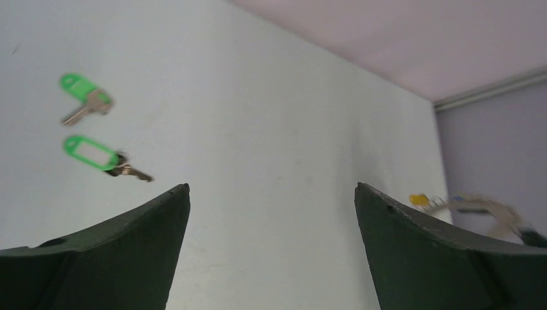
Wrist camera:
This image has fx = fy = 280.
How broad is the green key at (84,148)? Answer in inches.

Looks like 0.9 inches.

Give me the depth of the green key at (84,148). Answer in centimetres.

About 28.0 centimetres from the camera.

